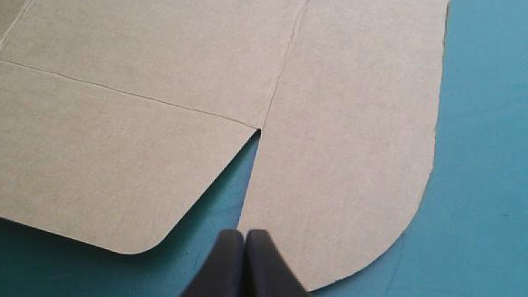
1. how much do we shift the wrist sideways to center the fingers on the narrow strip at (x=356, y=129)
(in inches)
Something like 2.5in to the right.
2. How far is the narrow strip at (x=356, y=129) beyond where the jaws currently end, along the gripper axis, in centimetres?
13.0cm along the approach axis.
